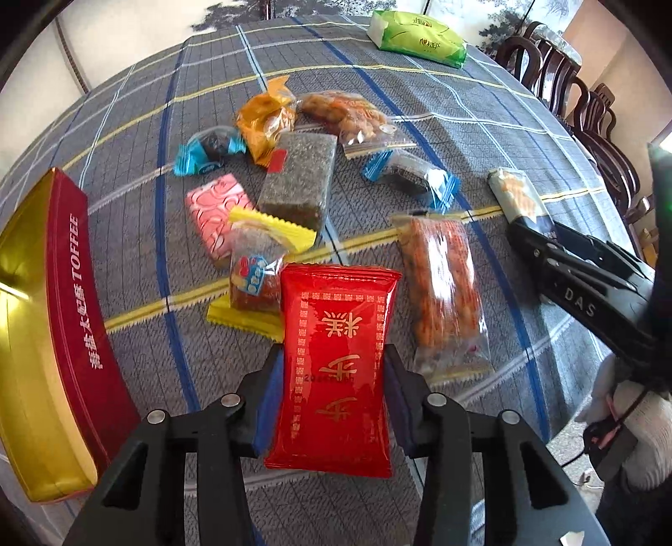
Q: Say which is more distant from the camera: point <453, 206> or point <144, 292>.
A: point <453, 206>
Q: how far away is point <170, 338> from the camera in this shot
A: about 123 mm
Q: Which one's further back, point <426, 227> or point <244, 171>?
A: point <244, 171>
